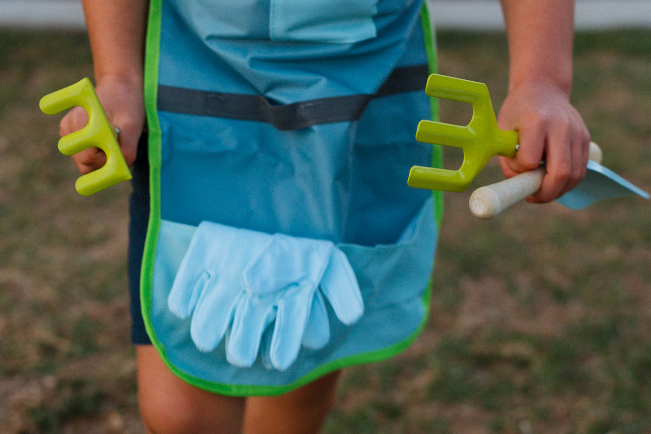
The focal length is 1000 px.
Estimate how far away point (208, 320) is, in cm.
72.4
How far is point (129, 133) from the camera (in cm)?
71.6
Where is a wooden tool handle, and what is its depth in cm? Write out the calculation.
Location: (513, 189)
Edges: (471, 210), (601, 150)
Apparent size = √((601 - 471)² + (210 - 150)²) = 143 px
Actual size ≈ 9.2 cm
Depth = focal length × actual size / apparent size = 1000 × 9.2 / 143 = 64.3 cm
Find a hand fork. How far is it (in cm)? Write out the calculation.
Location: (460, 136)
Edges: (447, 189), (476, 81)
Apparent size = √((476 - 447)² + (189 - 81)²) = 112 px
Actual size ≈ 7.3 cm
Depth = focal length × actual size / apparent size = 1000 × 7.3 / 112 = 65.2 cm
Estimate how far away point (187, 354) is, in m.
0.765
